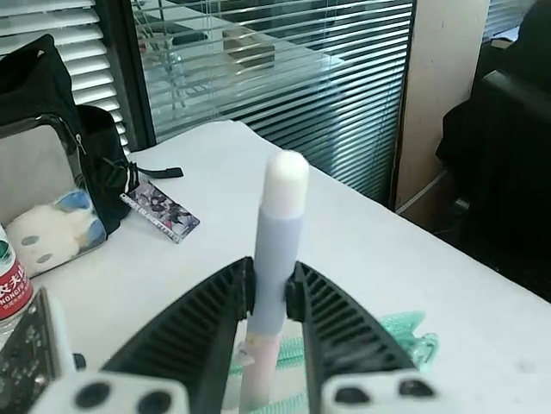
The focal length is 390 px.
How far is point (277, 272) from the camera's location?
0.131 m

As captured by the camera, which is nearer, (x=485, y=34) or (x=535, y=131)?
(x=535, y=131)

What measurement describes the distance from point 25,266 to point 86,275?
63mm

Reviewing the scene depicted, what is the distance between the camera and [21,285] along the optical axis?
37.1 cm

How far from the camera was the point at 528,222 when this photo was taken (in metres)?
0.607

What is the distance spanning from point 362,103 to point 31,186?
0.896 m

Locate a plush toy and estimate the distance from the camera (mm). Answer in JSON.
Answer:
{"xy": [52, 228], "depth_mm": 429}

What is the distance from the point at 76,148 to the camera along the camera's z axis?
1.395 feet

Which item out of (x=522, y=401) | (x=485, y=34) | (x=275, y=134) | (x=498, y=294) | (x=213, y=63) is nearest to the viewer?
(x=522, y=401)

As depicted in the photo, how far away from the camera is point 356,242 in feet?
1.673

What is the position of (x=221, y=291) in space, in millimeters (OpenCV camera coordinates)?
(-19, 25, 117)

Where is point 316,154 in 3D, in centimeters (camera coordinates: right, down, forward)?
(9.0, -14.4, 106.9)

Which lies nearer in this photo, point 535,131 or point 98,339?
point 98,339

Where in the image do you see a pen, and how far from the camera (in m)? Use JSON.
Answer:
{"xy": [281, 223], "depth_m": 0.122}

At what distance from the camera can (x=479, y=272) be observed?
0.472m

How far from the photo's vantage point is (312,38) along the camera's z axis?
0.890 m

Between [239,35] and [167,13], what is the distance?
0.513 feet

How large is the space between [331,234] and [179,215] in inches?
8.17

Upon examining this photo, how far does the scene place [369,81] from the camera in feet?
3.566
